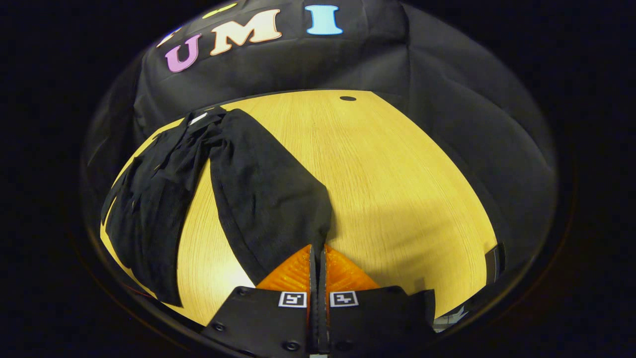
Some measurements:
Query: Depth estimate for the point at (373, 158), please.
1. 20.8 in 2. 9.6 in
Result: 2
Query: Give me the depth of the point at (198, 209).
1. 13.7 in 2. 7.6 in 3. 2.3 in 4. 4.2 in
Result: 2
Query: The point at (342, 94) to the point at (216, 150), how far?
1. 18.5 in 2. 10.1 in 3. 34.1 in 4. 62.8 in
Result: 1
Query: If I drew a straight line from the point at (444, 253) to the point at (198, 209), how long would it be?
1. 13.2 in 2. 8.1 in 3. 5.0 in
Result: 1
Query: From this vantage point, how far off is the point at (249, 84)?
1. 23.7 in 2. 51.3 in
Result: 1
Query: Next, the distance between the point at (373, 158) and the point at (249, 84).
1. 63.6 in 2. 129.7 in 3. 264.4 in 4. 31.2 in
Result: 4
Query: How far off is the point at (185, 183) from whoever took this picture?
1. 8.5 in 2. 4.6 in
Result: 1
